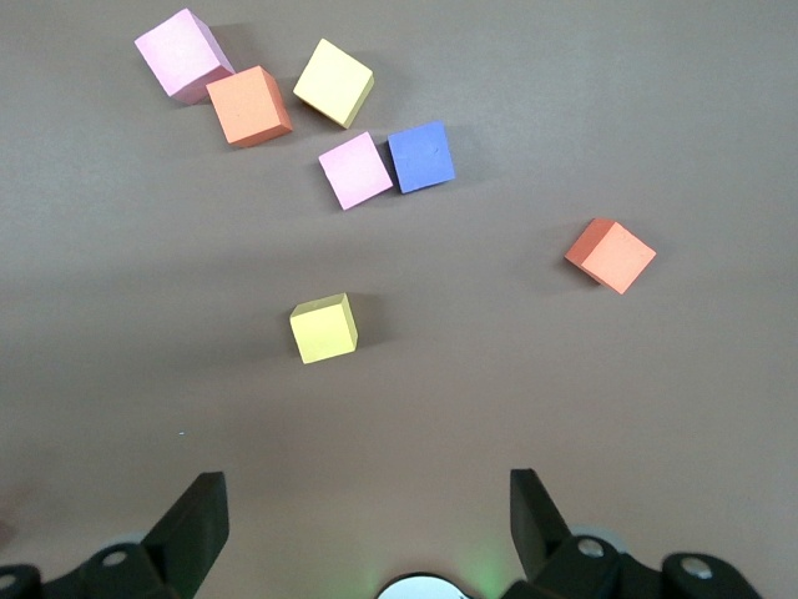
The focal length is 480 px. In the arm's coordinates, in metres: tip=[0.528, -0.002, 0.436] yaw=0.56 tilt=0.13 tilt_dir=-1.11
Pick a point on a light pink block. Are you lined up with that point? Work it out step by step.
Light pink block: at (353, 165)
Going straight down, the gripper lands at: (393, 263)
Error right in the image ≈ -0.040 m
Error up in the image ≈ 0.115 m
Image right, in the arm's axes = (cos(yaw), sin(yaw)) = (cos(0.56), sin(0.56)) = (0.847, 0.531)
Image up, in the arm's axes = (-sin(yaw), cos(yaw)) = (-0.531, 0.847)
Move = error right · image right + error up · image up = -0.040 · (0.847, 0.531) + 0.115 · (-0.531, 0.847) = (-0.095, 0.076) m
New position = tip + move = (0.528, -0.002) + (-0.095, 0.076) = (0.433, 0.074) m
Distance to move = √((-0.095)² + 0.076²) = 0.122 m
Lined up (within 0.02 m)? 0.122 ≥ 0.02, so no
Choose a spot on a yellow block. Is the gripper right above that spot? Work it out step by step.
Yellow block: at (333, 84)
Going straight down, the gripper lands at: (393, 263)
Error right in the image ≈ -0.057 m
Error up in the image ≈ 0.194 m
Image right, in the arm's axes = (cos(yaw), sin(yaw)) = (cos(0.56), sin(0.56)) = (0.847, 0.531)
Image up, in the arm's axes = (-sin(yaw), cos(yaw)) = (-0.531, 0.847)
Move = error right · image right + error up · image up = -0.057 · (0.847, 0.531) + 0.194 · (-0.531, 0.847) = (-0.151, 0.134) m
New position = tip + move = (0.528, -0.002) + (-0.151, 0.134) = (0.377, 0.132) m
Distance to move = √((-0.151)² + 0.134²) = 0.202 m
Lined up (within 0.02 m)? 0.202 ≥ 0.02, so no
